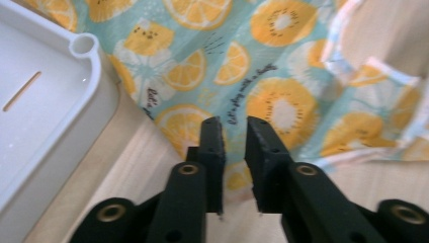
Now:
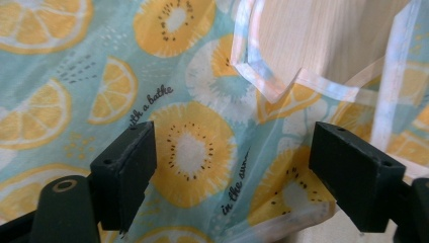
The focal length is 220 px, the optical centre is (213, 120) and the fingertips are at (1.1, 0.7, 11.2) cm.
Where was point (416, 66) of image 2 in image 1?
out of view
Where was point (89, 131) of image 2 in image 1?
[214, 88]
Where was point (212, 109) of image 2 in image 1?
[304, 87]
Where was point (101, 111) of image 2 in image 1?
[223, 76]
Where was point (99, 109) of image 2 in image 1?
[222, 75]
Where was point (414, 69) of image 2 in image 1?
out of view
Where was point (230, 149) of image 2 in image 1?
[315, 117]
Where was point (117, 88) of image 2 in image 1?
[235, 63]
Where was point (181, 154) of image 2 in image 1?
[277, 113]
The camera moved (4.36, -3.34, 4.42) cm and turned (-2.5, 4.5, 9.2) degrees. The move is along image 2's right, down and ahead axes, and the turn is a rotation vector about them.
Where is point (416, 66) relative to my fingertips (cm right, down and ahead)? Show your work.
Match in image 1: out of view, so can't triangulate
Depth by eye ≈ 12.3 cm
Right of the camera ≈ 11.5 cm
Down from the camera ≈ -3.1 cm
From the fingertips = (right, down, depth) − fingertips = (11.5, -3.1, 12.3) − (1.1, 0.7, 11.2) = (10.4, -3.8, 1.1) cm
Is that point where the fingertips would close? no
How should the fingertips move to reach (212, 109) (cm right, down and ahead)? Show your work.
Match in image 1: (304, 87)
Lens distortion: small
Corrected for the turn = (304, 87) rotated by (2.5, -4.5, -9.2) degrees = (278, 66)
Disparity in x = 278 − 212 = 66 px
Pixels from centre = 278 − 213 = 65 px
Depth = (focal length × move right − pixels from centre × move ahead) ÷ disparity = (220 × 4.36 − 65 × 4.42) ÷ 66 = (959.2 − 287.3) ÷ 66 = 671.9 ÷ 66 = 10.2 cm
Right of the camera = (x − centre x) × depth ÷ focal length = (212 − 213) × 10.2 ÷ 220 = 0.0 cm
Down from the camera = (y − centre y) × depth ÷ focal length = (109 − 120) × 10.2 ÷ 220 = -0.5 cm
From the fingertips = (right, down, depth) − fingertips = (0.0, -0.5, 10.2) − (1.1, 0.7, 11.2) = (-1.1, -1.2, -1.0) cm
Is that point where the fingertips would close? maybe
